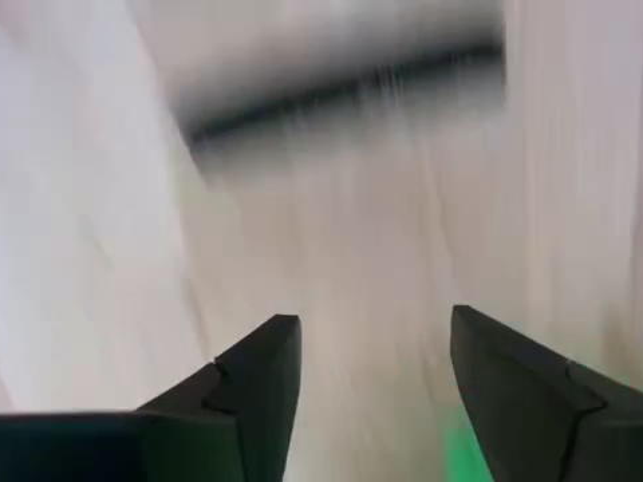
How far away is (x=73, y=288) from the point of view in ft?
0.579

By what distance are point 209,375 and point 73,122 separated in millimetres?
135

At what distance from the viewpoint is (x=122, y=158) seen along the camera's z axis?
165 mm

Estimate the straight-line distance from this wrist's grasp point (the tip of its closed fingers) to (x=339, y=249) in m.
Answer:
0.068

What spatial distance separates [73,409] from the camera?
0.620ft

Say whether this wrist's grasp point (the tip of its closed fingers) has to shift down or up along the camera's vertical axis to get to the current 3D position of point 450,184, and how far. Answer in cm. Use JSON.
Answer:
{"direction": "up", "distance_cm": 4.3}

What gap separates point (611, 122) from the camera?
0.164 m

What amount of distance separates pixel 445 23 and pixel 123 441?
0.165 metres

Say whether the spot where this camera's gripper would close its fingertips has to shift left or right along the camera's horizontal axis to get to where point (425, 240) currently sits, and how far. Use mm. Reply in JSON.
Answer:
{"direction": "right", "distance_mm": 29}

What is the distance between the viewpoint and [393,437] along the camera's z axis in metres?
0.195

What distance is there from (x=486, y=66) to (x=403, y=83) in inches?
1.22

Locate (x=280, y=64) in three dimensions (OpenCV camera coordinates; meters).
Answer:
(-0.015, -0.064, 0.159)

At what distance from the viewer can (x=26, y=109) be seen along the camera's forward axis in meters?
0.161

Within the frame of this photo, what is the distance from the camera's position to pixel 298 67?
15.9 cm

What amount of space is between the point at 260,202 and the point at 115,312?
0.076 m

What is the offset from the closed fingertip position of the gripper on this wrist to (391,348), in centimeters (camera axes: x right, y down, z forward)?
(1.7, 2.6, 7.6)

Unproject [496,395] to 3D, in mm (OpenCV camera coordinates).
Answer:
(33, 29, 80)

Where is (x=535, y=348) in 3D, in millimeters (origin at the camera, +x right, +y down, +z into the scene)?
(40, 20, 79)

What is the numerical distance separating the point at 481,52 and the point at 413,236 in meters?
0.072

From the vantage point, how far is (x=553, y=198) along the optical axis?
0.171 meters

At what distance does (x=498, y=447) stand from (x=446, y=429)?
12.6 cm

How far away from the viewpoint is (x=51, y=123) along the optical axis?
0.162 metres
